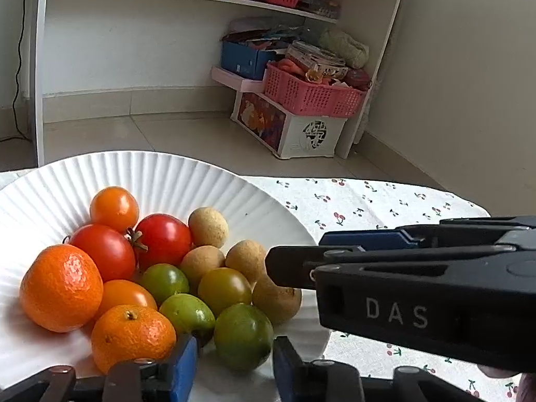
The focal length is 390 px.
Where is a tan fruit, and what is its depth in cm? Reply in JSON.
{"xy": [278, 303], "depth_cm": 18.9}
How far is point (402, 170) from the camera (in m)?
1.161
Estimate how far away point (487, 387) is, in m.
0.227
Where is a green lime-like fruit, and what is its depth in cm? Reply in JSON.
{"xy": [244, 335], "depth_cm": 16.6}
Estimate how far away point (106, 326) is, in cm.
15.4
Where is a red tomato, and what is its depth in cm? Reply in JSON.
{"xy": [109, 249], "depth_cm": 19.8}
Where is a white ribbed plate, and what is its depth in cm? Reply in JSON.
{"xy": [45, 204], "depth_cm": 22.7}
